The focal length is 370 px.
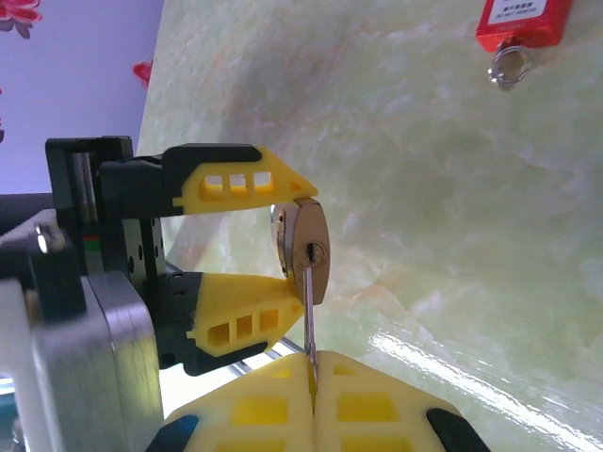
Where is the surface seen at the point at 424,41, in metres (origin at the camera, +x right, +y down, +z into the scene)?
(0.084, -0.129, 0.255)

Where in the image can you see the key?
(309,310)

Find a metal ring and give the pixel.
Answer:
[509, 65]

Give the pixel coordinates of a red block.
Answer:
(522,19)

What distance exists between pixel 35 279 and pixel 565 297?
21.5 cm

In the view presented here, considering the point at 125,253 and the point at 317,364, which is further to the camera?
the point at 125,253

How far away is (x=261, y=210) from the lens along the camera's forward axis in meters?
0.37

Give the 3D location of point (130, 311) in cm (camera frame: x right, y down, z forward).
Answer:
(-4.0, 2.0, 8.5)

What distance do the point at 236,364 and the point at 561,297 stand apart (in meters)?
0.29

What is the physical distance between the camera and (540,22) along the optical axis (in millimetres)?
183

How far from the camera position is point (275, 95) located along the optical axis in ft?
1.23

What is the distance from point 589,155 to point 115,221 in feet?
0.71

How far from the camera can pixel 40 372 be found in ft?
0.24

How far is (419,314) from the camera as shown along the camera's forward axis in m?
0.23

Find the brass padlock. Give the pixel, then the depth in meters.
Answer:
[303, 242], 0.157 meters

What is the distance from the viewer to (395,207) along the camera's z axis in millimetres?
258

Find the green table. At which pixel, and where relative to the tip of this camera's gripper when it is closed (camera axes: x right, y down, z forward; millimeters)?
[452, 217], offset (90, -42, 134)

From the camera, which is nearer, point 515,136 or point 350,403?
point 350,403

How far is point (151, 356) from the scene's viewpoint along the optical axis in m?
0.09

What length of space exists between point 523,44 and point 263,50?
0.910ft

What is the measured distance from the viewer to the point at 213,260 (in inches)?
16.80
